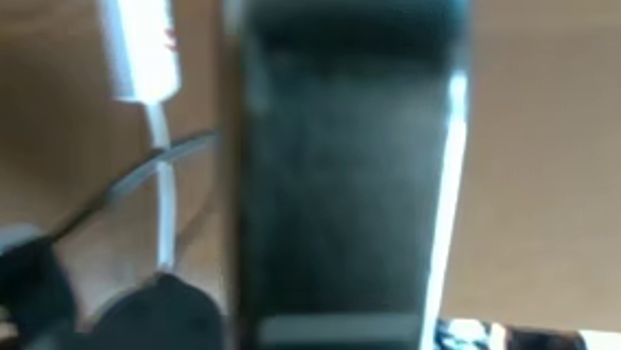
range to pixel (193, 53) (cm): 70.0
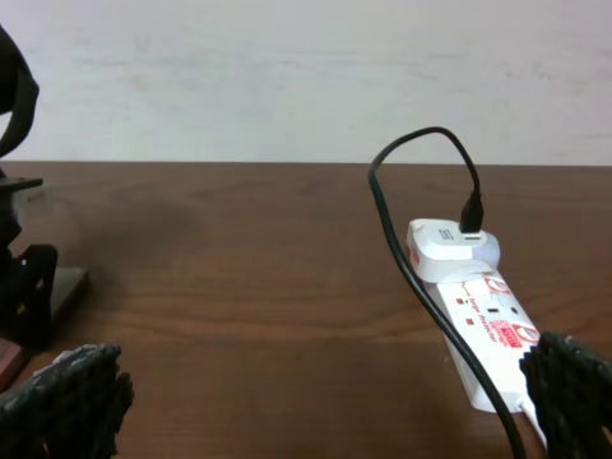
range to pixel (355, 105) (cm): 55.7
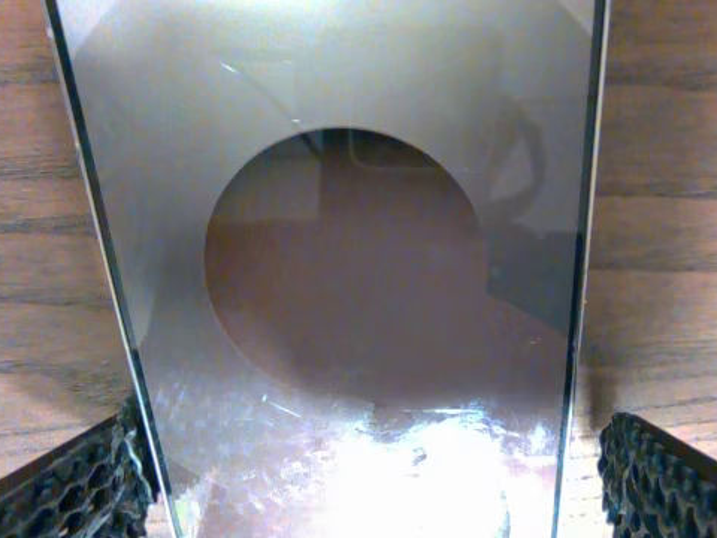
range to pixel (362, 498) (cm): 9.6
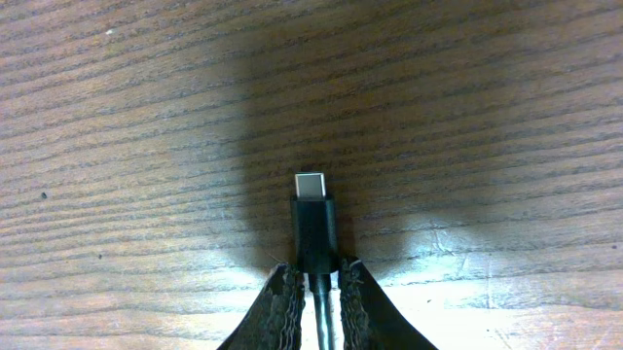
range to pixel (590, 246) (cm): 8.1
